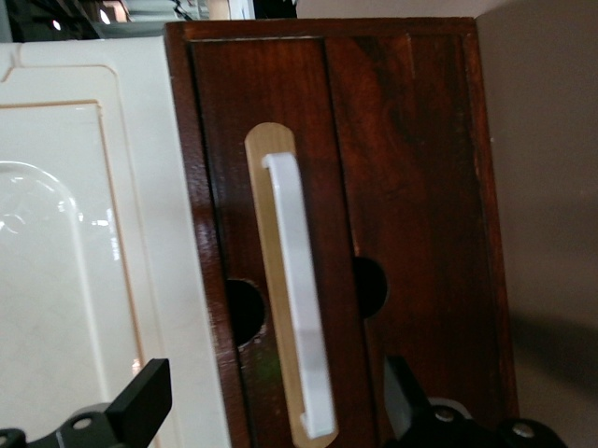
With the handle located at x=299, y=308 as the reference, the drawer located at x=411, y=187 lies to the right in the picture.
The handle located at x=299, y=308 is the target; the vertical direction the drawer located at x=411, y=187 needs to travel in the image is down.
